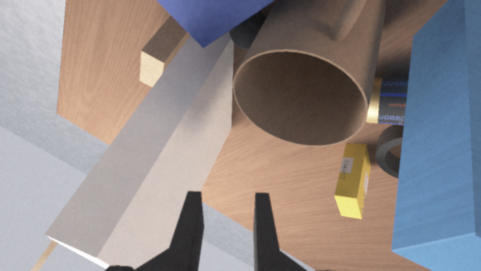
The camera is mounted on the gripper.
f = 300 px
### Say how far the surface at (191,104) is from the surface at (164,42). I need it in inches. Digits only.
4

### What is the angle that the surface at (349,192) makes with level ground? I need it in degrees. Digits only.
90

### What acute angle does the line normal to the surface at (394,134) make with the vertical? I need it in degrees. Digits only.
90

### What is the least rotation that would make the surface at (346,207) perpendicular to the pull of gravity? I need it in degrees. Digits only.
0

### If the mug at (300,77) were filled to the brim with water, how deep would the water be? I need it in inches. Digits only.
5

